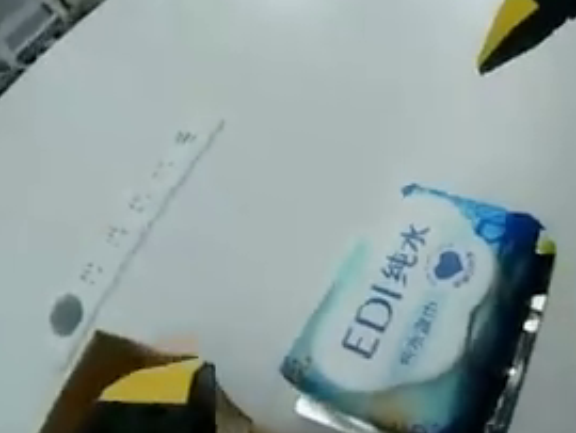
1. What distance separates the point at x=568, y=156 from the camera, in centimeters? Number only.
30.1
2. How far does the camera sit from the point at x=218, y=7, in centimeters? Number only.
65.0
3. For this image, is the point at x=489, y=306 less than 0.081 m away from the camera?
no
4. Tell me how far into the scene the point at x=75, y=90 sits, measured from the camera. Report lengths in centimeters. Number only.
63.1
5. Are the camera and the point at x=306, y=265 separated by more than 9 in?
yes
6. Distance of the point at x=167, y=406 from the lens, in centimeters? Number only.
8.7
